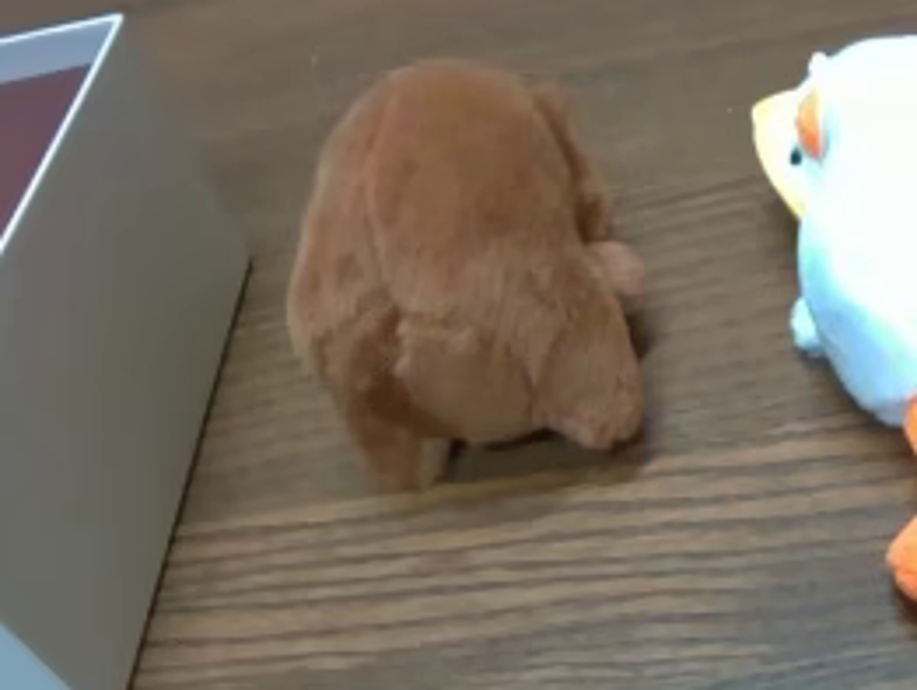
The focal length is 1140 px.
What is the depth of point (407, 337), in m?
0.267
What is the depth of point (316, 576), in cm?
29.6
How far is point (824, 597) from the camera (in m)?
0.263
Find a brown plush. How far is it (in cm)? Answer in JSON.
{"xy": [460, 292], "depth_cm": 26.2}
